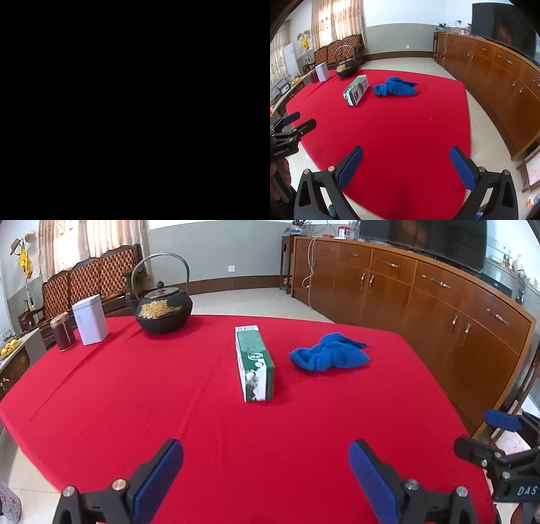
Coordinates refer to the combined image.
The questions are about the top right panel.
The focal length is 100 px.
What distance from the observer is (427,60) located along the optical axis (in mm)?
2272

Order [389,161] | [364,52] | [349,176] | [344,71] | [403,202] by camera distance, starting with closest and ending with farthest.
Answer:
[349,176]
[403,202]
[389,161]
[344,71]
[364,52]

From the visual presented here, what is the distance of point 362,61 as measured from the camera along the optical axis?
2.158 m

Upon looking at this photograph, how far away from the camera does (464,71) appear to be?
1.196m

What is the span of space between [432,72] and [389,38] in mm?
1503

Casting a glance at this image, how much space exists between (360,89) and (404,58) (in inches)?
100.52

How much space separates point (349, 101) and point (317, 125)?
0.466 ft

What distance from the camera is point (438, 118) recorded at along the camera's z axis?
25.7 centimetres

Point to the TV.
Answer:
(504, 25)

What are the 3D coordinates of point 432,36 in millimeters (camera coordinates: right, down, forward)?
(682, -2058, 2001)

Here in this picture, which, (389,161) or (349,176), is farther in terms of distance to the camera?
(389,161)

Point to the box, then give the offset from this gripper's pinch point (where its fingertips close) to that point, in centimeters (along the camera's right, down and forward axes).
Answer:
[356,93], offset (-16.2, -11.2, 17.2)

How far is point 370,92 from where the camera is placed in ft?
1.181

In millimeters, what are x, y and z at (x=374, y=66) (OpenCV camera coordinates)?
(-714, -1130, 2048)

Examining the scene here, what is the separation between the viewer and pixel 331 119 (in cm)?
26.6

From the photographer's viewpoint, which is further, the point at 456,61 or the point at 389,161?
the point at 456,61

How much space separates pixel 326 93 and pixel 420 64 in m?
2.012

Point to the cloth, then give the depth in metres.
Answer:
(395, 86), 0.305 metres

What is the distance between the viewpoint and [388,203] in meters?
0.123

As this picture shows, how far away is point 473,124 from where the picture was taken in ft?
2.696

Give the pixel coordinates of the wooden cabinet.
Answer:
(498, 81)
